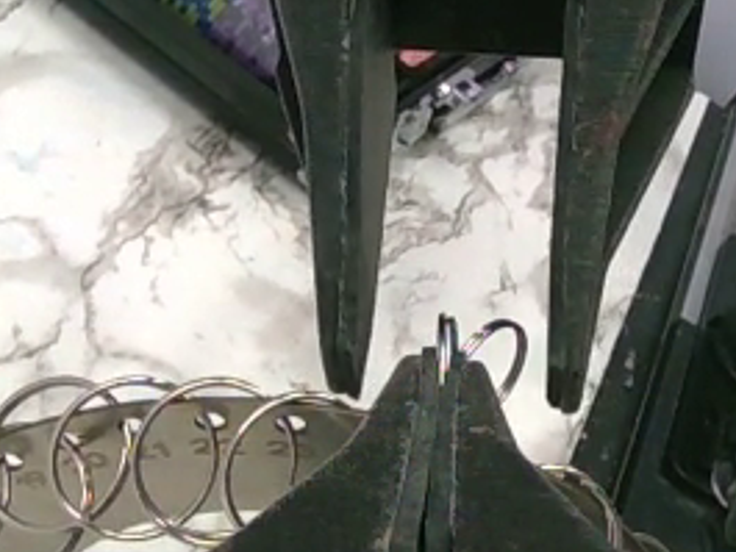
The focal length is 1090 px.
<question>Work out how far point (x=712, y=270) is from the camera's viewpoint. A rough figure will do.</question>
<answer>59 cm</answer>
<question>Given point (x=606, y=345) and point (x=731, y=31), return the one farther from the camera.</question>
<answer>point (x=731, y=31)</answer>
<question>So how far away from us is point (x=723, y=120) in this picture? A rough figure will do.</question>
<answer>71 cm</answer>
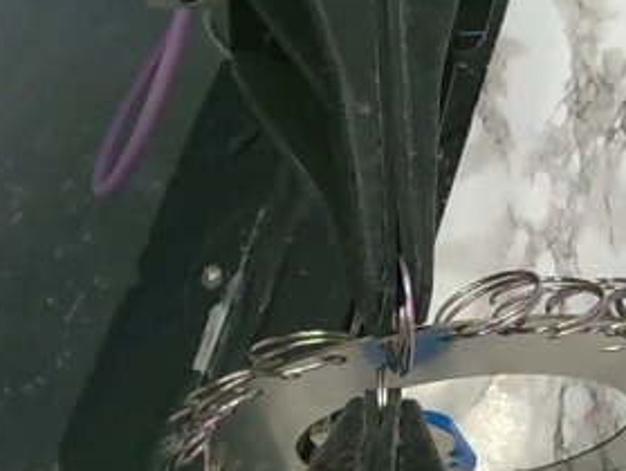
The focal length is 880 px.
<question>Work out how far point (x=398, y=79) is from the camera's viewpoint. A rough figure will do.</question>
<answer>15 cm</answer>
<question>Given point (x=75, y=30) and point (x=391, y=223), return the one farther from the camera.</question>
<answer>point (x=75, y=30)</answer>
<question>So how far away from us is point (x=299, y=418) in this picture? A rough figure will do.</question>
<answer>19 cm</answer>
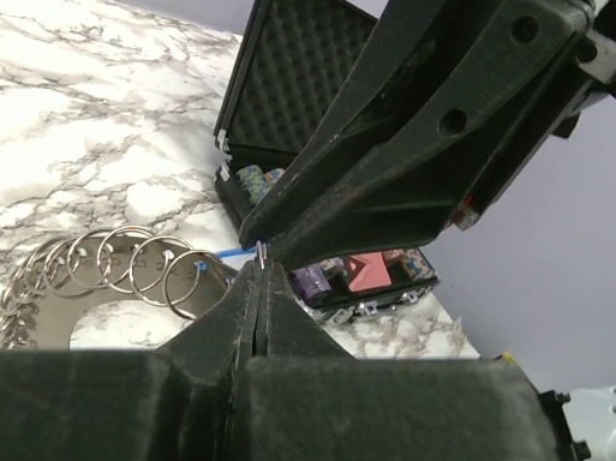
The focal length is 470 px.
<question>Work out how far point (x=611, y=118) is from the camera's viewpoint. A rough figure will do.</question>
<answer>60 cm</answer>
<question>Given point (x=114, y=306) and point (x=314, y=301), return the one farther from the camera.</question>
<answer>point (x=314, y=301)</answer>
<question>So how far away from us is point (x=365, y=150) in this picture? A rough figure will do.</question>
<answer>18 cm</answer>
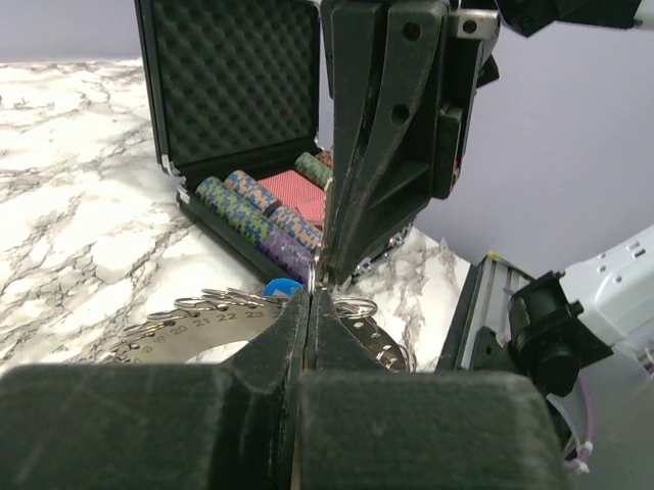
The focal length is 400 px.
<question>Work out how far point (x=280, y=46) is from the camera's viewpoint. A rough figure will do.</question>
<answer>56 cm</answer>
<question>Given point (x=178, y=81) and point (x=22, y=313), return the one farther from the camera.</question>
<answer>point (x=178, y=81)</answer>
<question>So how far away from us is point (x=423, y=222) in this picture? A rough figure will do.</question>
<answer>72 cm</answer>
